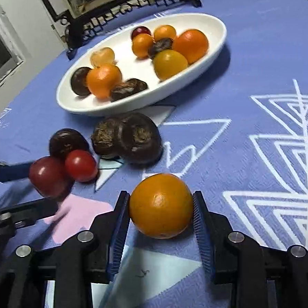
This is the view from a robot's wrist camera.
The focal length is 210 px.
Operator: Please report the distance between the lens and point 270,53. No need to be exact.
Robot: Roughly 21 centimetres.
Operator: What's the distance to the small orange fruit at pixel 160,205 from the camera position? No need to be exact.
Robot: Roughly 11 centimetres.
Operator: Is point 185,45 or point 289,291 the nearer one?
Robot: Point 289,291.
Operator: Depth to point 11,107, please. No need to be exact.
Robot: Roughly 45 centimetres.
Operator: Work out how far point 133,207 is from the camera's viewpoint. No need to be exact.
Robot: Roughly 11 centimetres.
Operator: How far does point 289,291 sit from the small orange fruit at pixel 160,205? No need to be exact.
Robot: Roughly 7 centimetres.
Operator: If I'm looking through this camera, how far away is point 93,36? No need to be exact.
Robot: Roughly 54 centimetres.
